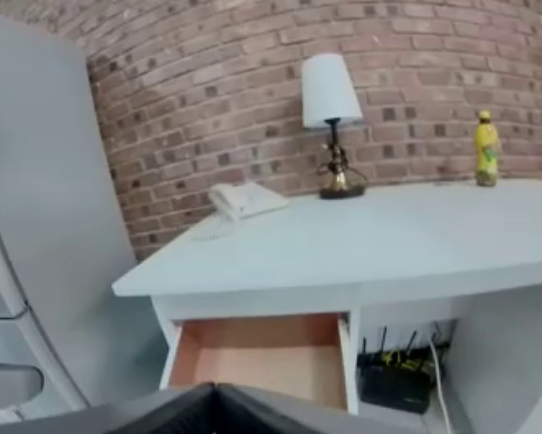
Q1. Distance of the spot at (187, 338) from the lens? Tell me briefly.
A1. 41.0cm or so.

Q2. Farther one, the spot at (370, 192) or the spot at (177, 177)? Tell me briefly.
A2. The farther one is the spot at (177, 177).

Q3. Estimate depth: the spot at (126, 221). Tell me briefly.
A3. Roughly 92.5cm.

Q4. So how far away from us is the spot at (213, 364) in this picture? Tell me briefly.
A4. Estimated at 43.2cm.

